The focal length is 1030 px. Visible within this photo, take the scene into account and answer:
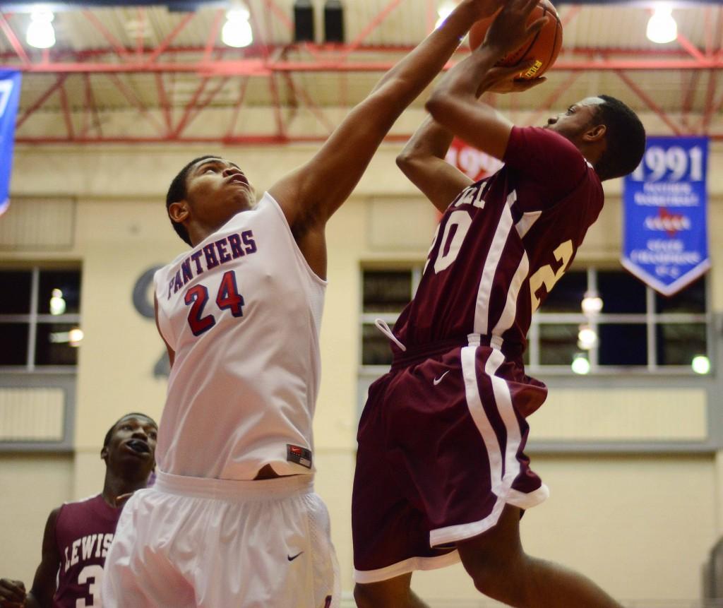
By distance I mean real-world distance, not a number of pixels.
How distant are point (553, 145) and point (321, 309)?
3.06 feet

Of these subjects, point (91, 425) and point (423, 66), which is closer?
point (423, 66)

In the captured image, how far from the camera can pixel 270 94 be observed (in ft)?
54.1

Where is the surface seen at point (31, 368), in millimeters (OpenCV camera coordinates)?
(-5210, 1025, 16219)

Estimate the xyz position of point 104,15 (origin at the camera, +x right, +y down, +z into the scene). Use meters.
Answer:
(-3.84, -4.30, 15.35)

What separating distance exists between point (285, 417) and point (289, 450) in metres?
0.09

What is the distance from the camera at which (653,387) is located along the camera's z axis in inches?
610

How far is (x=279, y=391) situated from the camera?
110 inches

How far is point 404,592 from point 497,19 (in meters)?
1.93

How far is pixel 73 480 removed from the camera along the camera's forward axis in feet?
52.0

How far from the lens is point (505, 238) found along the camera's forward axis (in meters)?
3.33

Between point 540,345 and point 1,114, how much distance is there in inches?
337

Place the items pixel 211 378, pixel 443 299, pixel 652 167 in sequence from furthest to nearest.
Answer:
pixel 652 167 → pixel 443 299 → pixel 211 378

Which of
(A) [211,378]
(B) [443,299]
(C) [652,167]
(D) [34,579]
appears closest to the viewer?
(A) [211,378]

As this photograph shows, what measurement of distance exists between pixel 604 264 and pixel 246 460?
45.4 feet

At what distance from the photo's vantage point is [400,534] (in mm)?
3367

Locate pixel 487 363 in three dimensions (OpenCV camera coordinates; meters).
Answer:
(0.39, 0.18, 3.20)

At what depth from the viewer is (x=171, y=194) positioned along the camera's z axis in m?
3.35

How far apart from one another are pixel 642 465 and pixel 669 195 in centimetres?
406

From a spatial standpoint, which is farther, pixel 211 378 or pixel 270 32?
pixel 270 32

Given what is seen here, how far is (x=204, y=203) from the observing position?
3242mm

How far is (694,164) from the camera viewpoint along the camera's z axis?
1430 centimetres

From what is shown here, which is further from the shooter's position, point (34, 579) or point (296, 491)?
point (34, 579)
